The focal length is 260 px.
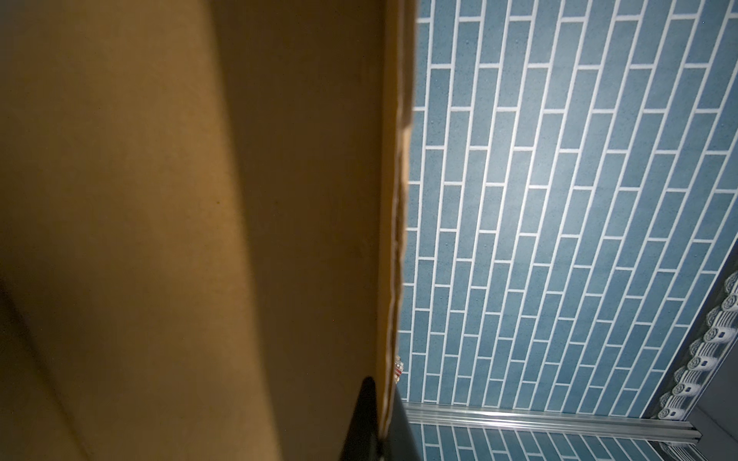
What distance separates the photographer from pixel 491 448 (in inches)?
26.19

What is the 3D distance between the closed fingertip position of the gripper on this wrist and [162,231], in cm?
10.6

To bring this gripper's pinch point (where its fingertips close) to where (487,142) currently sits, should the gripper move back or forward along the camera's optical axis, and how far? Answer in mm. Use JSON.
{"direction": "forward", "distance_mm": 394}

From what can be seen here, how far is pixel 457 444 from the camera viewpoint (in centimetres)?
67.1

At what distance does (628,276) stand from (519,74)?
18.16 inches

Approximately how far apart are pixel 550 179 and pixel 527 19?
0.841 feet

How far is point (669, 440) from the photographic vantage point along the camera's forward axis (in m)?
0.68

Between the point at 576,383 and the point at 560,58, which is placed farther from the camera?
the point at 576,383

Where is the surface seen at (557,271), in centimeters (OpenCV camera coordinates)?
(39.6, 6.0, 56.7)

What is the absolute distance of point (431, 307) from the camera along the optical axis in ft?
2.04

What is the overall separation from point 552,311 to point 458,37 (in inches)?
22.43

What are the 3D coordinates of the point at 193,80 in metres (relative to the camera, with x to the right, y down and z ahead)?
(-0.064, -0.053, 0.092)

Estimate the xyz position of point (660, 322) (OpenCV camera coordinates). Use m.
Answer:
(0.650, 0.171, 0.591)

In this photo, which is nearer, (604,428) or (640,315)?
(640,315)

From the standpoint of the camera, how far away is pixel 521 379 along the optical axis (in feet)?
2.24

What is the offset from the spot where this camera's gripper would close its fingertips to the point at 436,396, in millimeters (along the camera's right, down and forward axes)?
(169, 353, 629)

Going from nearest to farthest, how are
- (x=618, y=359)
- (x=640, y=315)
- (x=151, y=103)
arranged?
(x=151, y=103)
(x=640, y=315)
(x=618, y=359)

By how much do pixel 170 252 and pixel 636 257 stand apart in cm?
76.6

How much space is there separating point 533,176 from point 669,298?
1.372 feet

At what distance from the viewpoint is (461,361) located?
0.68 m

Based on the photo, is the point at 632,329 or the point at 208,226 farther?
the point at 632,329

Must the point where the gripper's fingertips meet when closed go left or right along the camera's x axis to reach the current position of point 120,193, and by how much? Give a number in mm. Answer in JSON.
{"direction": "left", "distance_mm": 101}

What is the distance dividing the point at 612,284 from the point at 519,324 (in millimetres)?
206

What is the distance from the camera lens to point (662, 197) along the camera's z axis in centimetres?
49.6

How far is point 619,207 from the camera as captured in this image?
508 mm

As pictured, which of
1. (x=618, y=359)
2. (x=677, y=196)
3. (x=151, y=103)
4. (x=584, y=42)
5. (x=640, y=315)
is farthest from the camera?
(x=618, y=359)

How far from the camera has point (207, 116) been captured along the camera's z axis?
0.10 meters
